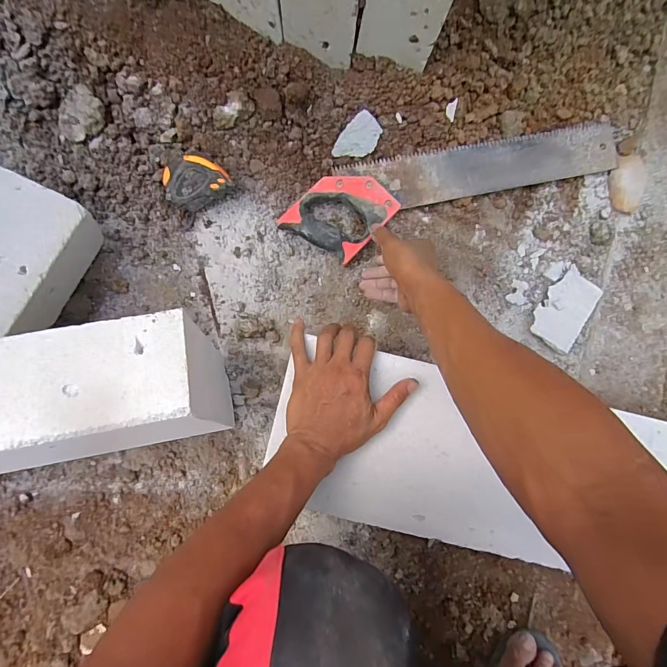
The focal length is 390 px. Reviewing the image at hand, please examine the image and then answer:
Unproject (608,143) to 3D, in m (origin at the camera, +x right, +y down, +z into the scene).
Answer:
(0.405, -0.279, 0.569)

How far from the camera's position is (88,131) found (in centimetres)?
52.9

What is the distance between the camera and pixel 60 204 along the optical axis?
0.446m

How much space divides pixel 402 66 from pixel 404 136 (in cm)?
8.7

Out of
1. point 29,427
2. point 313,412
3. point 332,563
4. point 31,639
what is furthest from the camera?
point 31,639

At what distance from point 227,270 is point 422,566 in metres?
0.499

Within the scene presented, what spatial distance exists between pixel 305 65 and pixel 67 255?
1.326 feet

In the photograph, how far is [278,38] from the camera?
526 millimetres

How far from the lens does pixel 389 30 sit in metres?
0.482

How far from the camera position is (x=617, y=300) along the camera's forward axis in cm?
57.6

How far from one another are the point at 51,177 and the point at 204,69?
0.259 m

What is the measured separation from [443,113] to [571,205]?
0.237 meters

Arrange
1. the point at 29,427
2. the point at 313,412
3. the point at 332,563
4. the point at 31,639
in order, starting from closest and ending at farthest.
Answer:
the point at 332,563, the point at 29,427, the point at 313,412, the point at 31,639

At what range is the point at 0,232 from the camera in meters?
0.429

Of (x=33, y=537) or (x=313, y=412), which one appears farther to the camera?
(x=33, y=537)

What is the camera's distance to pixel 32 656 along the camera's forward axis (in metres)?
0.483

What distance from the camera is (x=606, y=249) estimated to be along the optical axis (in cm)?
58.1

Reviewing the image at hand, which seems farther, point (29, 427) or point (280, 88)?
point (280, 88)

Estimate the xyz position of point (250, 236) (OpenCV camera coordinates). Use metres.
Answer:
(-0.120, -0.140, 0.560)

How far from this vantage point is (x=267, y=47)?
0.532 m

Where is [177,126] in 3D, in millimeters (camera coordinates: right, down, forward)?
(-213, -282, 527)

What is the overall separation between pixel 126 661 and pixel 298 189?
52.6cm

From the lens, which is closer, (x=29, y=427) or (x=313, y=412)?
(x=29, y=427)
